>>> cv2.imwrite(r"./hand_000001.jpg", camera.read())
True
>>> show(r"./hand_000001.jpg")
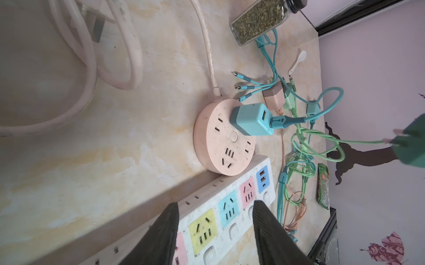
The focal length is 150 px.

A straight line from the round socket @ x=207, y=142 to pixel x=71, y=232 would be 5.4 inches long.
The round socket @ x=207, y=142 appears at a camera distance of 7.0 inches.
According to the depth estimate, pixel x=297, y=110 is 17.1 inches from the camera.
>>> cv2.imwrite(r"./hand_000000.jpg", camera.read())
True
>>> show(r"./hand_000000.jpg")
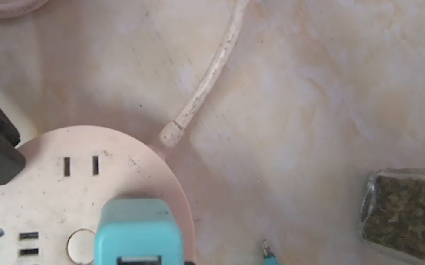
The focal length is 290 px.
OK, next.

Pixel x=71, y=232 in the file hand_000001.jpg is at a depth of 4.7 inches.
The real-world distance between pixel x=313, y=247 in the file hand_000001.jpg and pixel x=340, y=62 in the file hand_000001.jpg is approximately 25.8 inches.
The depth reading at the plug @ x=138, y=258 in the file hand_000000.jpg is 3.1 inches.
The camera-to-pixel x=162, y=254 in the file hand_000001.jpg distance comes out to 2.9 inches.
